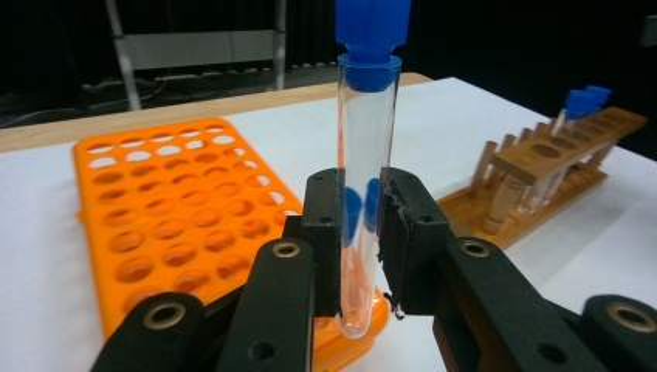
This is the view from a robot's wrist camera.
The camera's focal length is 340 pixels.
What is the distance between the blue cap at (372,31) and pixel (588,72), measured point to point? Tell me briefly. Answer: Estimated: 1136 mm.
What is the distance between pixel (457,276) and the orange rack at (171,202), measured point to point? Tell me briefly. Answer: Estimated: 202 mm.
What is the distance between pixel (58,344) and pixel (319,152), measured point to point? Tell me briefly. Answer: Estimated: 274 mm.
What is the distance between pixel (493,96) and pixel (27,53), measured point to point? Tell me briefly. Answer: Estimated: 1715 mm.
